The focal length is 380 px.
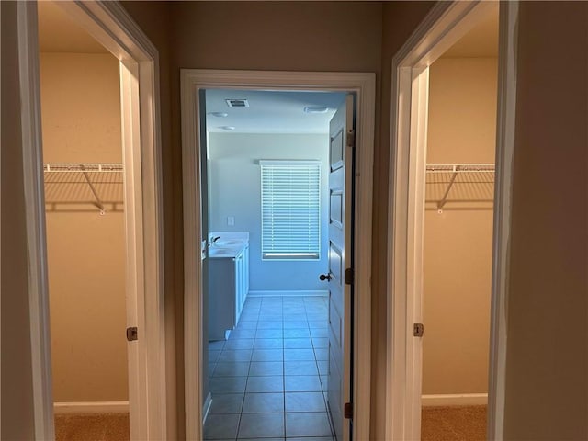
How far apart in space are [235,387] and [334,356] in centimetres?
112

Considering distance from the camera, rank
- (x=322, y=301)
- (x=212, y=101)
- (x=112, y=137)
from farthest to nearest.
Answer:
(x=322, y=301), (x=212, y=101), (x=112, y=137)

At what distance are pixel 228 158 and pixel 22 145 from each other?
5.00m

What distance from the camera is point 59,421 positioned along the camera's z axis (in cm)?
258

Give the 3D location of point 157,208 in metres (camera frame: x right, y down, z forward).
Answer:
(-0.58, -0.05, 1.59)

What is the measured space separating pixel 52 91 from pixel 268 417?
2.63 meters

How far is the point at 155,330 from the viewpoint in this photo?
161 centimetres

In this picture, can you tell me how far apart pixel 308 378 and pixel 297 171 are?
131 inches

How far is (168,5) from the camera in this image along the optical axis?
1.74 meters

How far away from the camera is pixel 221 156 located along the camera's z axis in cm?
566

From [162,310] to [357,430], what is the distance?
3.89 feet

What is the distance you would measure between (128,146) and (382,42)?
1.27 metres

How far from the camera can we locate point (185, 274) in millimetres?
1868

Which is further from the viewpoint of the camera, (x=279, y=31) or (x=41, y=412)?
(x=279, y=31)

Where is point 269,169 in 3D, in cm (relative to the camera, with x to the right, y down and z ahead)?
(-37, -78, 572)

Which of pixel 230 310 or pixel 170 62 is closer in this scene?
pixel 170 62

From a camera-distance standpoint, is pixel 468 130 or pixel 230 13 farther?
pixel 468 130

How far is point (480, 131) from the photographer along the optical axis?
2613 millimetres

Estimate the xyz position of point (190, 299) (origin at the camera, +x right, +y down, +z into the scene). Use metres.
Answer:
(-0.52, 0.39, 1.88)

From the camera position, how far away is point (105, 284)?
2586 mm

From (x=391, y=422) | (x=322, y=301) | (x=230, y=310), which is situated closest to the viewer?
(x=391, y=422)

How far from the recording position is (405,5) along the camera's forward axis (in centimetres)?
150

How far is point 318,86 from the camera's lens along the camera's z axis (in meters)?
1.84
